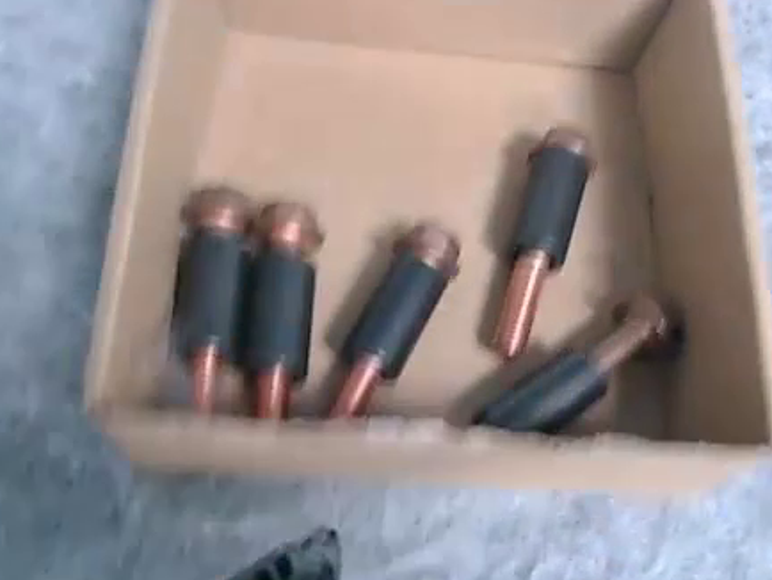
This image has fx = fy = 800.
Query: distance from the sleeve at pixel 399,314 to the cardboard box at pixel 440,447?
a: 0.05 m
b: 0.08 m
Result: a
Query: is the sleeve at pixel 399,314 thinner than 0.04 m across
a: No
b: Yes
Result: b
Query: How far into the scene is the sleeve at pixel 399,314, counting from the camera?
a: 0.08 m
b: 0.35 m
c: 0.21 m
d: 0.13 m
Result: c
